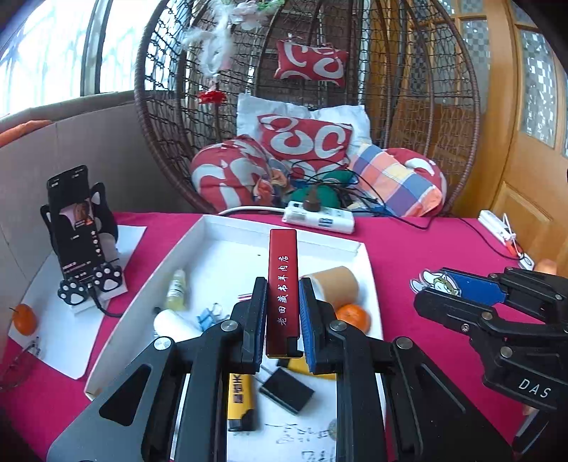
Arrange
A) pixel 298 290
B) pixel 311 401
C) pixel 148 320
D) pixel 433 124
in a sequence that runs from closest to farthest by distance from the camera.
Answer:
1. pixel 298 290
2. pixel 311 401
3. pixel 148 320
4. pixel 433 124

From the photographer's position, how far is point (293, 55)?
2.214 feet

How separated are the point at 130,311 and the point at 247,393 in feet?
0.461

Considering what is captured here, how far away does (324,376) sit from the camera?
180 mm

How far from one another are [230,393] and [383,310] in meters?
0.213

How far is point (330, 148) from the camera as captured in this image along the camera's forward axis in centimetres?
77.7

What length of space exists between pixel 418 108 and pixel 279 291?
92.1cm

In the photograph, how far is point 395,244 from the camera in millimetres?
381

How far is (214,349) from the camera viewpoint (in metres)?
0.066

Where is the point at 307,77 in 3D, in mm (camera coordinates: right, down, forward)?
(113, -656, 754)

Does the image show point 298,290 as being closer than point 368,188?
Yes

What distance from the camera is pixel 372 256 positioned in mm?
349

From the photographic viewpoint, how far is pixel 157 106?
384mm

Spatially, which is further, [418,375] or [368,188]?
[368,188]

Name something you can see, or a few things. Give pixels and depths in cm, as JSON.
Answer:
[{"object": "white tray", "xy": [170, 259], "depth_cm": 25.1}, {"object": "red box", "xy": [283, 284], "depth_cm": 11.8}]

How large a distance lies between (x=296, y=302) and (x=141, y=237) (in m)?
0.328

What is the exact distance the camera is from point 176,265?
0.858ft

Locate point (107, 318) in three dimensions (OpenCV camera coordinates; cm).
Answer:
(-21.6, 10.7, 19.2)
